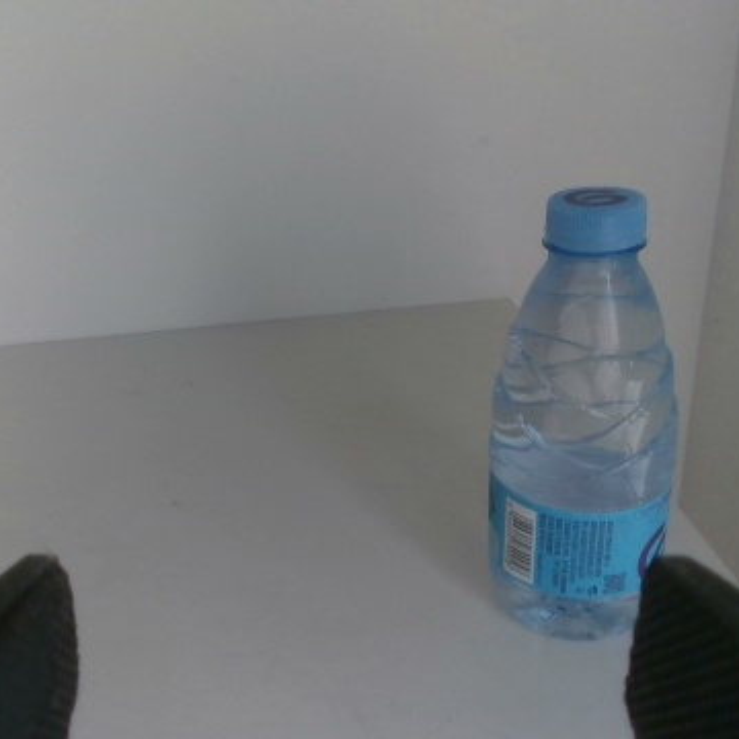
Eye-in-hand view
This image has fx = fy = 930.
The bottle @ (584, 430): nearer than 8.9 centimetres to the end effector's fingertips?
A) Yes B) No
B
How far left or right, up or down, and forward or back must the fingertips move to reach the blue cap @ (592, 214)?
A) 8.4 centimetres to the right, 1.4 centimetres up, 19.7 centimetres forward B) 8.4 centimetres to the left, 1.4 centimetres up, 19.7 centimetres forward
A
